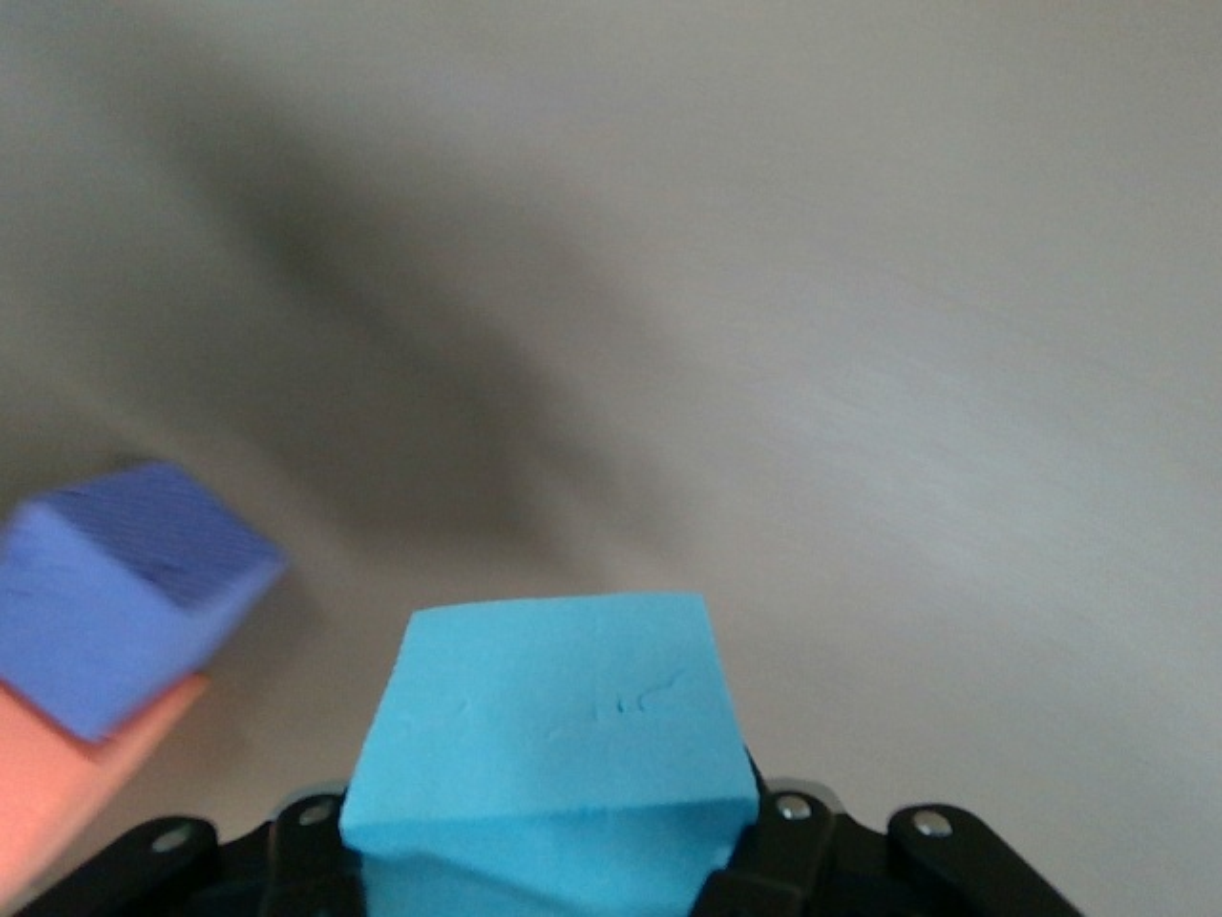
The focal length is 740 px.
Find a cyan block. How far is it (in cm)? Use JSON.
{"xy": [554, 765], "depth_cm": 11.0}
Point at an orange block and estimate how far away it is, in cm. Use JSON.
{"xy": [58, 778], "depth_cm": 23.8}
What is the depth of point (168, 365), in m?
0.275
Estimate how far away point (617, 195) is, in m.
0.254
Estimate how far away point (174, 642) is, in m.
0.226
